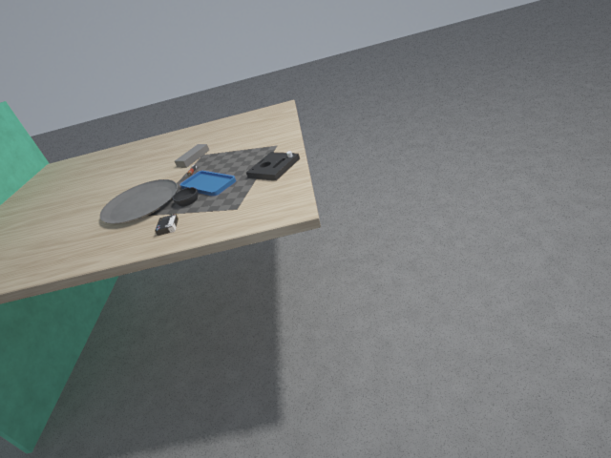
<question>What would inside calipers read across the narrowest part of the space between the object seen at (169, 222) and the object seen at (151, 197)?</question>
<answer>2 in</answer>
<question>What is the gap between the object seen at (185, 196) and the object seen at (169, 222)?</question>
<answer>2 in</answer>
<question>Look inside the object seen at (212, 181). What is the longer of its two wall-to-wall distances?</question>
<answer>6 in</answer>
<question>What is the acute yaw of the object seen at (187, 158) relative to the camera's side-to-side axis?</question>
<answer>63 deg</answer>
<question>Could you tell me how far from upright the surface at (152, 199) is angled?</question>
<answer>90 deg</answer>
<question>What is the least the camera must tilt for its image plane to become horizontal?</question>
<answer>55 deg</answer>
